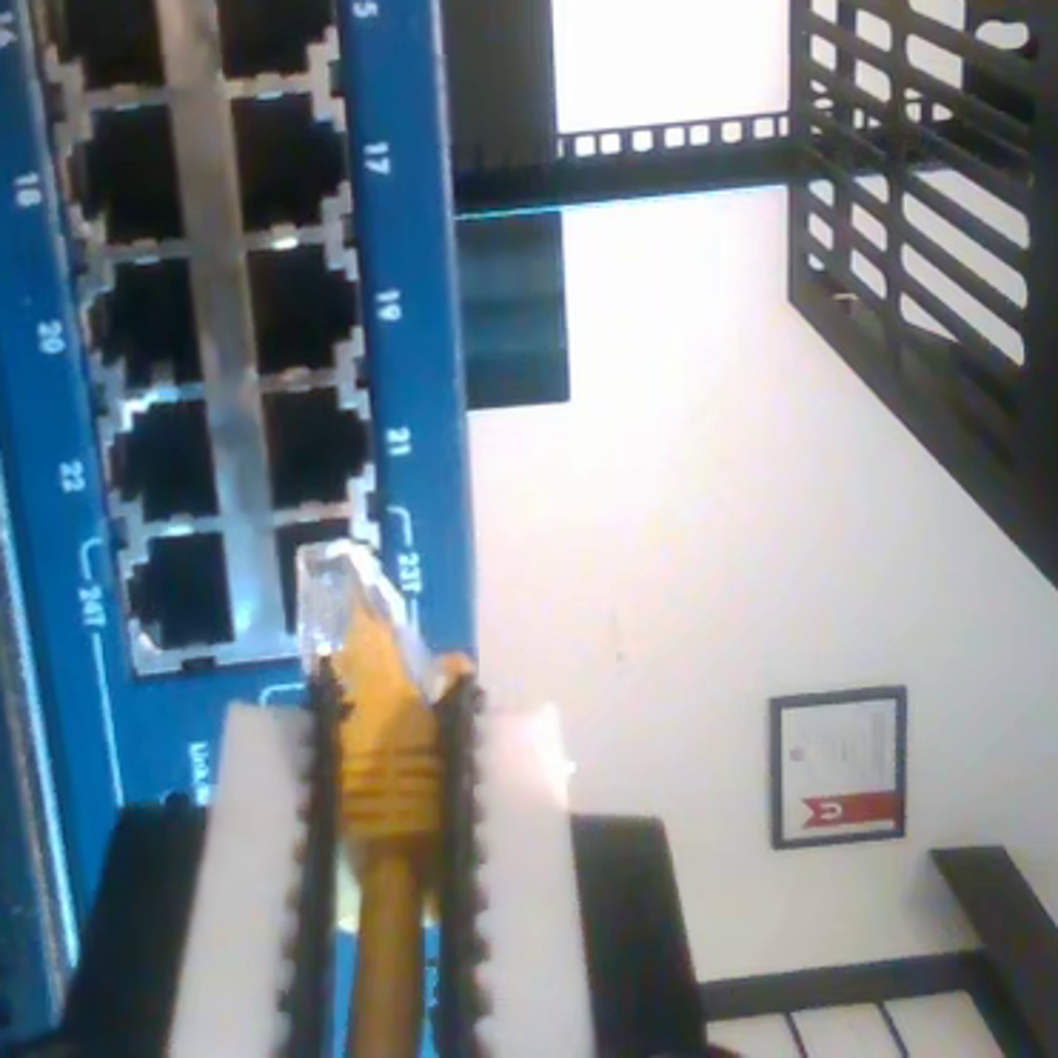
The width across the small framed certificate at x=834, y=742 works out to 0.3 metres.
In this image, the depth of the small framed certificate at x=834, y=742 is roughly 3.8 metres.
